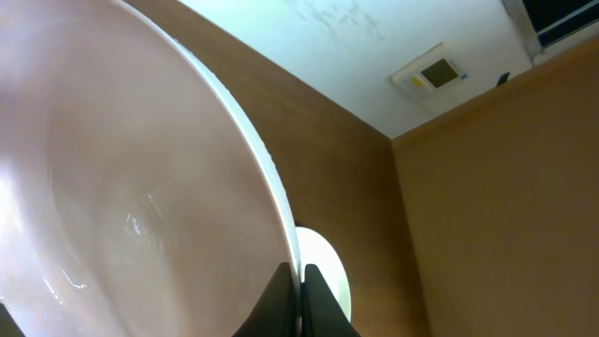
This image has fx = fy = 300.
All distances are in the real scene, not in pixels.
As the crow flies, the spot at (362, 236) to the spot at (378, 109) is 0.334 m.
In camera coordinates, the spot at (591, 197) has a depth of 0.541 m.
The z-distance from the camera to the spot at (345, 249) is 0.556 m.
As the crow flies, the spot at (345, 249) to the spot at (255, 25) is 0.438 m.
